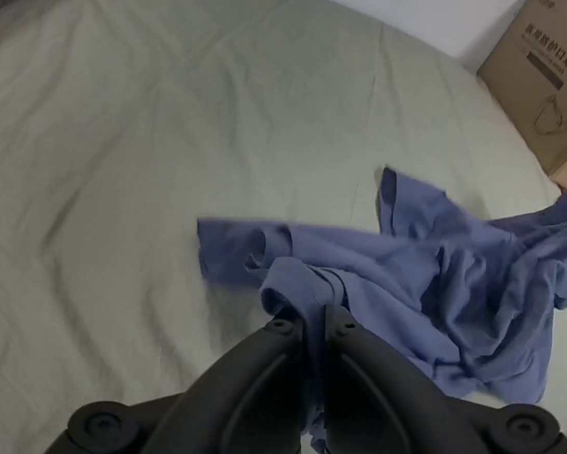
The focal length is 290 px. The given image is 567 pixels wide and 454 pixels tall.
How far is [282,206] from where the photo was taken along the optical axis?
28.4cm

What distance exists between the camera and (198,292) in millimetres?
221

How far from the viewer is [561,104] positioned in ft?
1.762

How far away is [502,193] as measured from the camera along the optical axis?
0.432 m

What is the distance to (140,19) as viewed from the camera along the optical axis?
0.386 m

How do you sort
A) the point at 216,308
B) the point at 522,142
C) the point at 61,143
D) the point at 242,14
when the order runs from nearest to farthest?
the point at 216,308 → the point at 61,143 → the point at 242,14 → the point at 522,142

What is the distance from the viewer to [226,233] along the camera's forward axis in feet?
0.798

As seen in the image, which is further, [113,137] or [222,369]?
[113,137]

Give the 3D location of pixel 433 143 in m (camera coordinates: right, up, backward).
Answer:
(0.251, 0.135, -0.433)

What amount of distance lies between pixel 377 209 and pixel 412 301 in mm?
114

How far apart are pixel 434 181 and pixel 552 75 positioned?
749 mm

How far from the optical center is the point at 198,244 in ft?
0.788

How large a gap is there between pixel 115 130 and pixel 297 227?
0.702ft

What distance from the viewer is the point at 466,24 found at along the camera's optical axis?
75.8 centimetres

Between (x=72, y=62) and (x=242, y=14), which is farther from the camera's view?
(x=242, y=14)

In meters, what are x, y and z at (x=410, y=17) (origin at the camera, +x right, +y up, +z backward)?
(0.438, 0.732, -0.782)

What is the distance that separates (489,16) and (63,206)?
1.312m

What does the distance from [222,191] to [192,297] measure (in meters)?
0.103

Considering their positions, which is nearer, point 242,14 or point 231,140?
point 231,140

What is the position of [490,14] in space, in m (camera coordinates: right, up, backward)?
(0.764, 0.773, -0.696)

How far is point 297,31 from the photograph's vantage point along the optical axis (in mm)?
511

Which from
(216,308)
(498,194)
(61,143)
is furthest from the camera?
(498,194)

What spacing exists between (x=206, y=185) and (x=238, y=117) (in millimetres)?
107
